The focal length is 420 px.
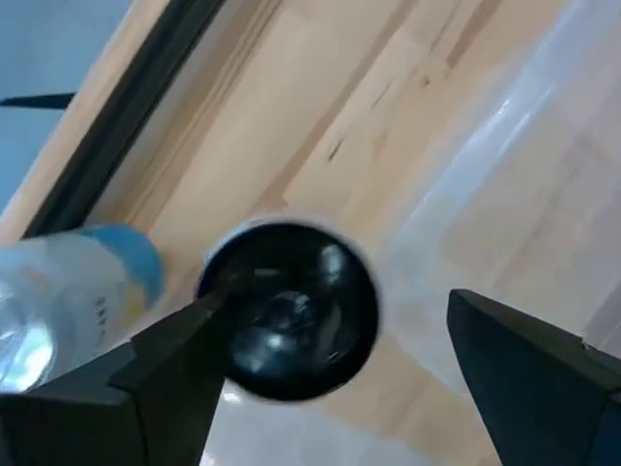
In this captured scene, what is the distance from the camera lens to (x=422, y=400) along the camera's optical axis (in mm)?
286

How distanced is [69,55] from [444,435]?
1173 millimetres

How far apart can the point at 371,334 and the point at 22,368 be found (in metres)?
0.129

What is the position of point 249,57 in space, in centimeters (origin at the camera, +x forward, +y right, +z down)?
(25.6, -3.8, -10.7)

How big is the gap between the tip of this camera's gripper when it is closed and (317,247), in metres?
0.019

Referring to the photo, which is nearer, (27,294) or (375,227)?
(27,294)

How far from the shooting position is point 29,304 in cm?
15.0

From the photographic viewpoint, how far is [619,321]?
0.284 metres

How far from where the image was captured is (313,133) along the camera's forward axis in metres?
0.262

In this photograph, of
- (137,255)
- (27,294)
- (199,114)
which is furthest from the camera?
(199,114)

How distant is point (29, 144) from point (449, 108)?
3.742 ft

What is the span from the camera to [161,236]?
26.6 cm

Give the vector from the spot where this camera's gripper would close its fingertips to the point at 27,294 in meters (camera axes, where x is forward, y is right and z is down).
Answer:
(0.041, -0.113, 0.002)

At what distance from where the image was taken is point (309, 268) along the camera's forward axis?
0.385 ft

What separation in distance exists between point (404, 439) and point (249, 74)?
10.38 inches

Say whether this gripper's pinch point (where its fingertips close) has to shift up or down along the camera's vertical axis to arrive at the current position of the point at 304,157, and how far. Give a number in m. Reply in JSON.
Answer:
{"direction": "up", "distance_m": 0.068}

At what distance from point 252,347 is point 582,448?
0.262 ft

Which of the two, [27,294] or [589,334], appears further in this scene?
[589,334]

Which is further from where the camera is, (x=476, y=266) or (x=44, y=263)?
(x=476, y=266)

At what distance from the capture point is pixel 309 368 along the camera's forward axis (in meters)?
0.118

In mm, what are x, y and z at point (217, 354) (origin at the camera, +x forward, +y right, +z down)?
(92, -20, 27)

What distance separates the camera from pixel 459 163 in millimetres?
268

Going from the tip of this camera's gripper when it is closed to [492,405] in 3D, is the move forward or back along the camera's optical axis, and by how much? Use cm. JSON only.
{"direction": "back", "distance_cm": 2.3}

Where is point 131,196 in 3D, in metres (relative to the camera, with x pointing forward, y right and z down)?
(0.262, -0.113, -0.023)

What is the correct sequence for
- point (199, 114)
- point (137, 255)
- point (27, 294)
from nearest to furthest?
point (27, 294) → point (137, 255) → point (199, 114)

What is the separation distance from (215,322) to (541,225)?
25.4cm

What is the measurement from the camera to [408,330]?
28.0cm
